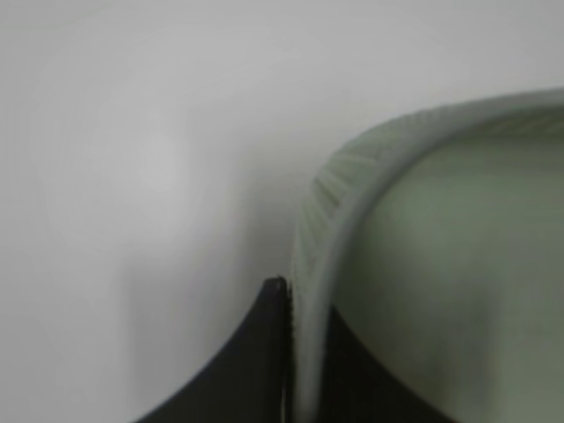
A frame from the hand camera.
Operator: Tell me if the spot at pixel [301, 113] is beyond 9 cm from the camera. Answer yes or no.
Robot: yes
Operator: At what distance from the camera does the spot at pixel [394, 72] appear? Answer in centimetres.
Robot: 20 cm
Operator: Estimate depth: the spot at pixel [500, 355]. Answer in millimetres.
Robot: 169 mm
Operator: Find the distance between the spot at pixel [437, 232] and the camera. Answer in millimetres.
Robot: 164 mm
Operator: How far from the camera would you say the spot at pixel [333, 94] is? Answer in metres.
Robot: 0.19 m
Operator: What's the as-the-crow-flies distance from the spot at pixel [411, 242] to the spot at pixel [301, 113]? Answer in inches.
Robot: 3 in
